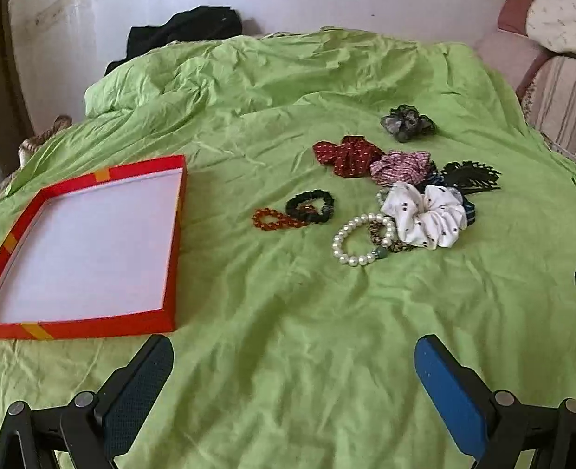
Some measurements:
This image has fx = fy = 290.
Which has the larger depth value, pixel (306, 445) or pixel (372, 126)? pixel (372, 126)
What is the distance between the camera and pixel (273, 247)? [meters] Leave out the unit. 0.271
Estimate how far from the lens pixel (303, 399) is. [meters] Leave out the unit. 0.159
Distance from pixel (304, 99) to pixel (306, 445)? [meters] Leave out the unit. 0.578
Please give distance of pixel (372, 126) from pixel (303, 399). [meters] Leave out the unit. 0.503
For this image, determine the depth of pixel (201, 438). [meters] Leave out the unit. 0.138
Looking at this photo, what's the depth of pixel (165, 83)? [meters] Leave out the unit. 0.579
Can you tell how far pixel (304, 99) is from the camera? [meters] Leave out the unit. 0.547
